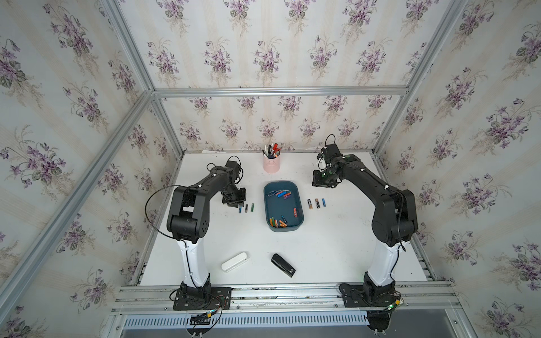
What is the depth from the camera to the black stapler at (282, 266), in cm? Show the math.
Edge pixels: (272, 256), (293, 275)
Actual span ~ 10.5 cm
Span in the image = sqrt((293 - 272)**2 + (275 - 256)**2) = 28 px
Focal length ~ 210 px
Depth = focal length * actual span / span in the image = 210 * 10.5 / 28 = 78.8 cm
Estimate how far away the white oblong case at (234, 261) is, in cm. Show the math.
Edge pixels: (222, 268), (247, 254)
Actual span ~ 10.7 cm
Span in the image = sqrt((247 - 222)**2 + (268 - 254)**2) = 29 px
Depth = focal length * actual span / span in the image = 210 * 10.7 / 29 = 77.5 cm
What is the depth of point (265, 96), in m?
1.022
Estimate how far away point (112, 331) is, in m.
0.692
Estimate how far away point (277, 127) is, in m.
1.158
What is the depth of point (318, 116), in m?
1.110
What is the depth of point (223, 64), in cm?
89.4
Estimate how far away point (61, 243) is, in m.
0.564
